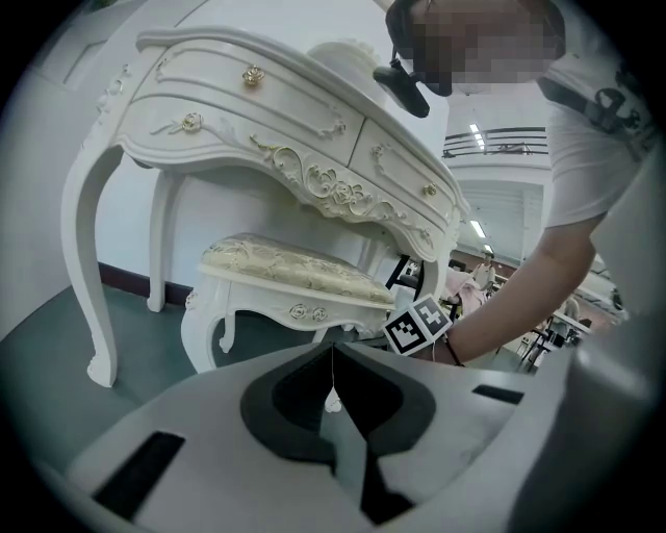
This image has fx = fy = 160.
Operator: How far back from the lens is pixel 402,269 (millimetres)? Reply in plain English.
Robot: In camera coordinates, pixel 402,269 has a depth of 739mm.
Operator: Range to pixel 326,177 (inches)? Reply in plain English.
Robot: Pixel 326,177 appears at a camera distance of 9in.
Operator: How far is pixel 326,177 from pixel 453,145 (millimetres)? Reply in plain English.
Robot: The estimated distance from pixel 453,145 to pixel 326,177 is 4229mm.
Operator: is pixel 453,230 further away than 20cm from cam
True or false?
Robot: True.
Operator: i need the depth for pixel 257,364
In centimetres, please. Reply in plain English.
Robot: The camera is separated from pixel 257,364 by 7cm.
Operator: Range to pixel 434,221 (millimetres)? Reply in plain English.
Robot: Pixel 434,221 appears at a camera distance of 362mm.
